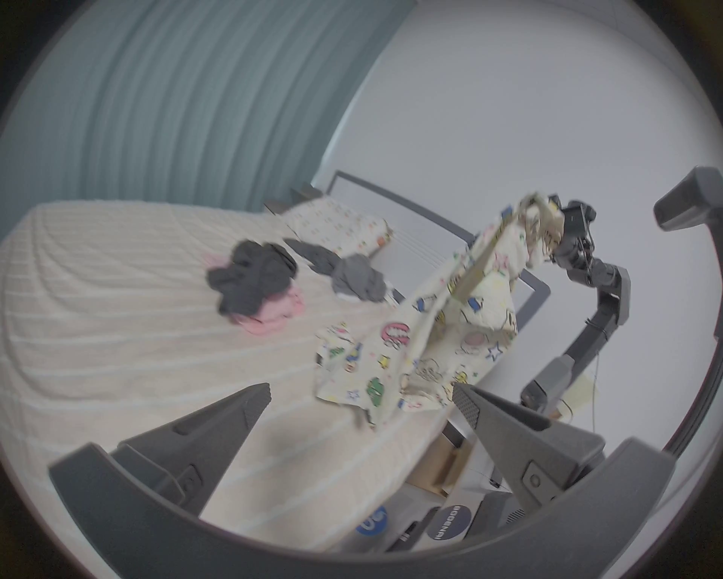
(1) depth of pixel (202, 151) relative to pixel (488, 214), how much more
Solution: Something like 6.2 inches.
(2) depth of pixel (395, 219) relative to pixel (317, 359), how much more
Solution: Something like 21.1 inches.
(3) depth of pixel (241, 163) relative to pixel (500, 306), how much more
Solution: Something like 35.4 inches.
